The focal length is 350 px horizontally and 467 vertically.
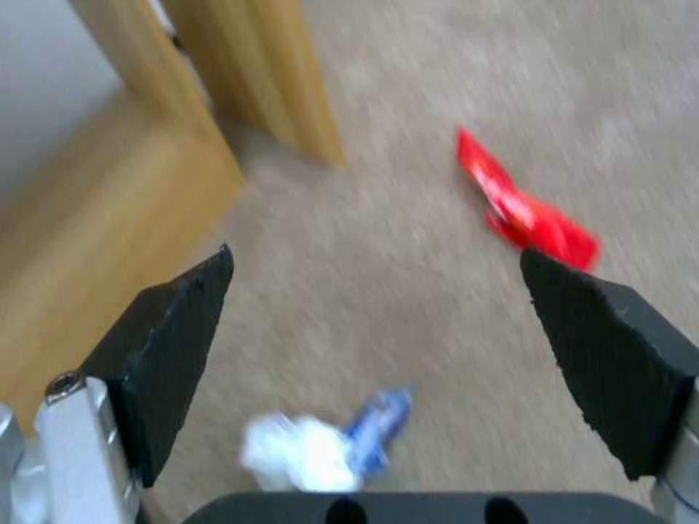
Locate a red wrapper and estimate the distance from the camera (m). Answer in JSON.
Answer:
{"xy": [521, 210], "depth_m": 0.417}

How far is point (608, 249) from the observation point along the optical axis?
406 mm

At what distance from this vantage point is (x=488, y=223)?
456 mm

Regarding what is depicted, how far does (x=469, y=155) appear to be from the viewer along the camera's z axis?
47.3 centimetres

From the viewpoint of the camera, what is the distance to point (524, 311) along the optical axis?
0.397 m

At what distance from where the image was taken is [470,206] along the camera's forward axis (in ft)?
1.554

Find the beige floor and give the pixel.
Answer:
(407, 132)

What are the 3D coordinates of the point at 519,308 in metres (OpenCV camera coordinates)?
(0.192, 0.041, 0.400)

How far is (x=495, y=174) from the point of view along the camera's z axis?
17.58 inches

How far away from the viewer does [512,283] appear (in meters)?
0.415

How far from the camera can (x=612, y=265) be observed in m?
0.397
